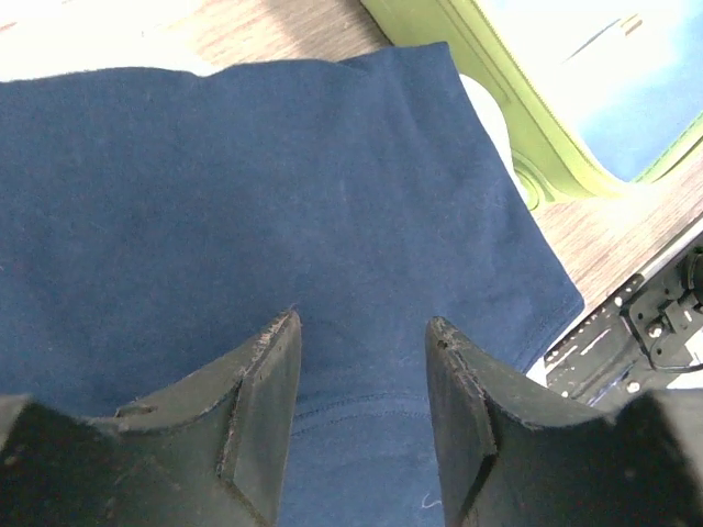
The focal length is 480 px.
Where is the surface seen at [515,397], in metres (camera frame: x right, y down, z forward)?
(0.028, 0.023, 0.079)

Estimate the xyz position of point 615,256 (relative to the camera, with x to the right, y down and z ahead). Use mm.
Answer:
(243, -7, 425)

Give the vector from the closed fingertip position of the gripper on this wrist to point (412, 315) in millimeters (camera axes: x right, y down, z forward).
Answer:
(25, 5, 67)

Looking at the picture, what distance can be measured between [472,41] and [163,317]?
227mm

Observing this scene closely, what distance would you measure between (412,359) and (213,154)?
0.121 meters

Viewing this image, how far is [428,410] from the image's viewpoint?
215mm

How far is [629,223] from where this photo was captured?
0.432 metres

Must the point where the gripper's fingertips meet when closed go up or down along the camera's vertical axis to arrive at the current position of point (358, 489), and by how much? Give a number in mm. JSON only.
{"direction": "down", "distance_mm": 83}

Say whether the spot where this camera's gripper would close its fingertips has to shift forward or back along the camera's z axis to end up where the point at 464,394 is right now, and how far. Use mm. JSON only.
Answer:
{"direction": "back", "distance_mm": 63}

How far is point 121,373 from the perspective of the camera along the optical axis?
179 mm

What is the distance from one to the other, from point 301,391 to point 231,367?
0.336ft

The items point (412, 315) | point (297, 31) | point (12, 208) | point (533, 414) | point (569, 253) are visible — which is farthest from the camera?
point (569, 253)

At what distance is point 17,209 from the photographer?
0.168 meters

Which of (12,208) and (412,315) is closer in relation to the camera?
(12,208)

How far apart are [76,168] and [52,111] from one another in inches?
0.83

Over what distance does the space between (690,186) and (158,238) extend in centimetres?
49.9

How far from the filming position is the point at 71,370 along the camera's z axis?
0.577 ft

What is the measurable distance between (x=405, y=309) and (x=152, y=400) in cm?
14.7

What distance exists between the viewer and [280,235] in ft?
0.631

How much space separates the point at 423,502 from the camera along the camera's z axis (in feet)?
0.753

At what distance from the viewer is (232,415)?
7.6 centimetres

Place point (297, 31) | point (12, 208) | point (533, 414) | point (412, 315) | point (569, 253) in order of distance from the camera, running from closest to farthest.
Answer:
point (533, 414) → point (12, 208) → point (412, 315) → point (297, 31) → point (569, 253)

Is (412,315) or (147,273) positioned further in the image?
(412,315)

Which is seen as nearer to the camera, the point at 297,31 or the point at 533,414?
the point at 533,414

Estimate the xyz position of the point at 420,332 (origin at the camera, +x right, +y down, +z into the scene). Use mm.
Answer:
(32, 32, 217)

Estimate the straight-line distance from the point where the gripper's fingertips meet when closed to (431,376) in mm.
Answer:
31

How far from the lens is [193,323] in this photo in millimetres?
183
